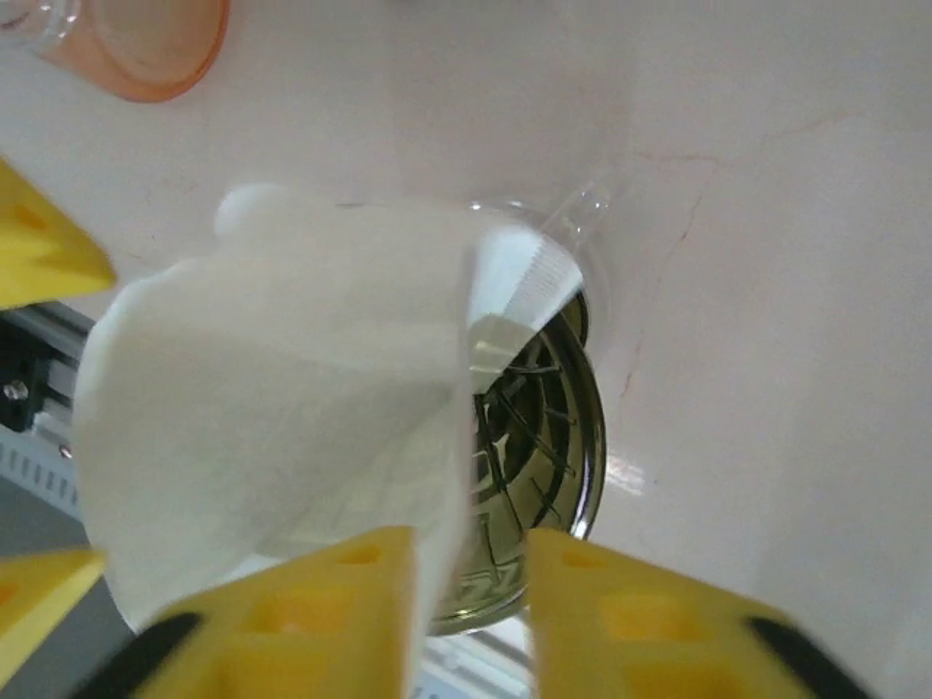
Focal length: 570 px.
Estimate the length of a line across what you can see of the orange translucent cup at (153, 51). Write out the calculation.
Actual size ≈ 8.4 cm
Edges: (37, 51), (219, 51)
Apparent size = 219 − 37 = 182 px
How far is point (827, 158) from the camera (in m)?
0.243
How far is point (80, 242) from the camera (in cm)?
11.5
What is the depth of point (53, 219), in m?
0.111
